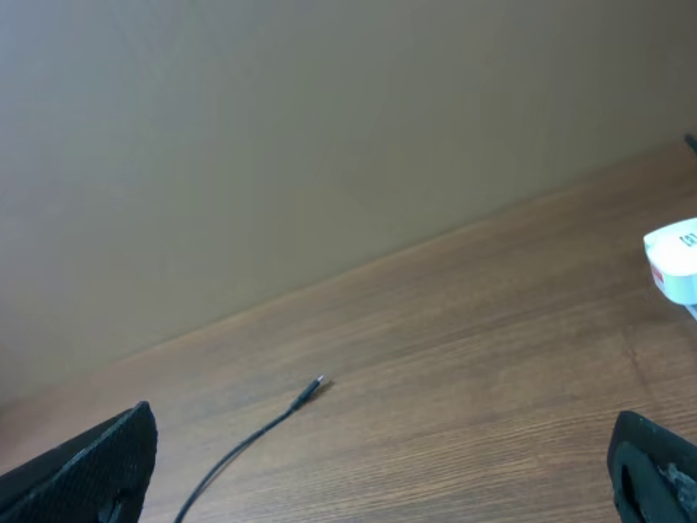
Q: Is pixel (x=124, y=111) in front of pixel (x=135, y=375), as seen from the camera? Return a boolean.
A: true
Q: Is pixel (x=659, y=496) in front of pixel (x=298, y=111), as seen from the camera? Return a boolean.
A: true
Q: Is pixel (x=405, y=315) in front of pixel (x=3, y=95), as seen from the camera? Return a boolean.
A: true
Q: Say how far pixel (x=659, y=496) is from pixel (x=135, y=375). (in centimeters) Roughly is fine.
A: 75 cm
